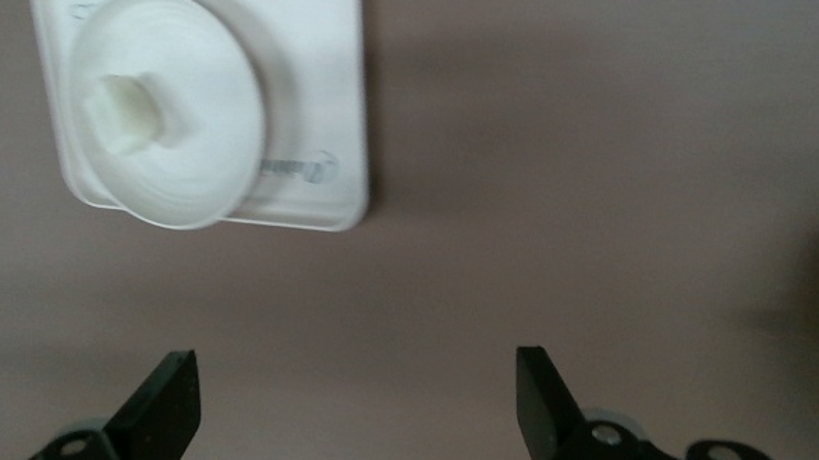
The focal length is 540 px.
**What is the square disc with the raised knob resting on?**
The disc with the raised knob is actually round, not square, and it rests on a flat object with rounded corners.

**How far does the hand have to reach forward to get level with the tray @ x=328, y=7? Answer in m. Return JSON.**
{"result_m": 0.251}

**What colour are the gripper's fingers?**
The gripper's fingers are black.

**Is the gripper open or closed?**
It is open

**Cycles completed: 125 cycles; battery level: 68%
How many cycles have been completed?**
125 cycles

